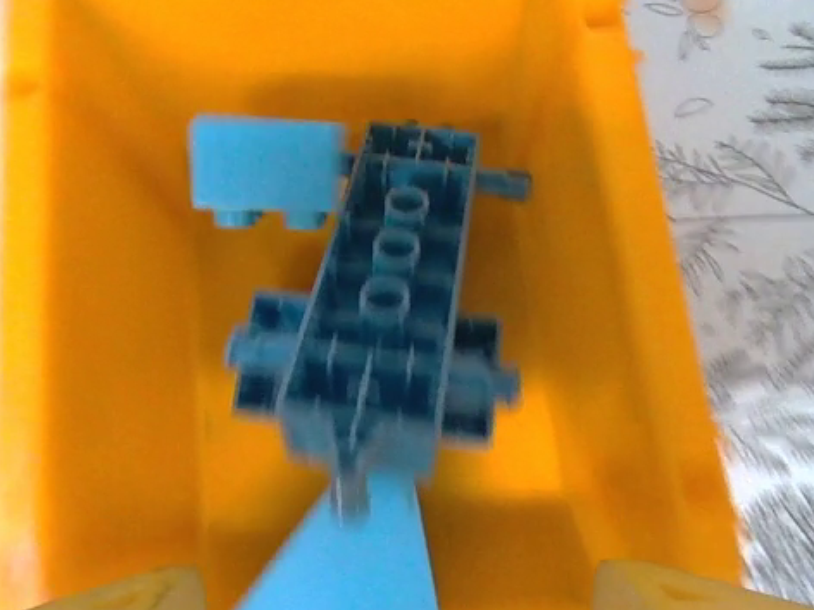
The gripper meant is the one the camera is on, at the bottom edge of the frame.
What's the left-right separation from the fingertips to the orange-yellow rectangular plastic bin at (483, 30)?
Relative to the jaws, the side-to-side position of the orange-yellow rectangular plastic bin at (483, 30) is 21 mm to the right.
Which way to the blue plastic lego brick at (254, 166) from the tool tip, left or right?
From the hand's current position, the blue plastic lego brick at (254, 166) is to the left.
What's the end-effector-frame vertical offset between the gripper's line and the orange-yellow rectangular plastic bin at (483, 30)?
In the eye-in-hand camera, the up/down gap between the gripper's aim and the orange-yellow rectangular plastic bin at (483, 30) is 71 mm up.
